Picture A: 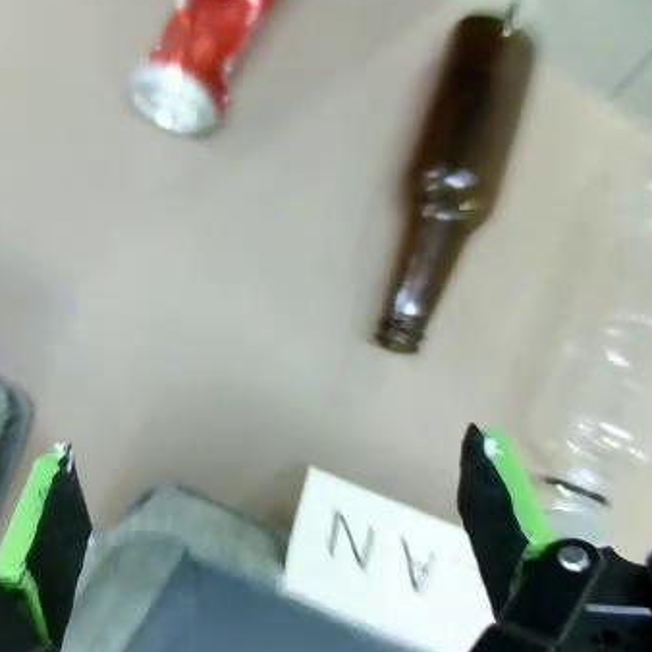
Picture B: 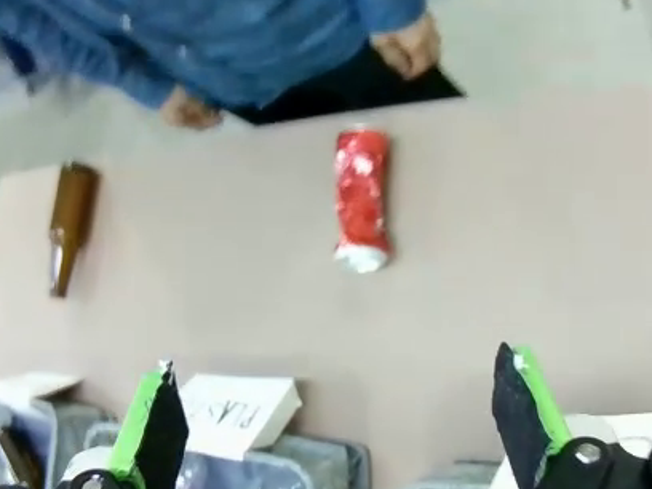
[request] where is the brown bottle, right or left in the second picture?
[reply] left
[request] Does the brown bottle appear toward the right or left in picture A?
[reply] right
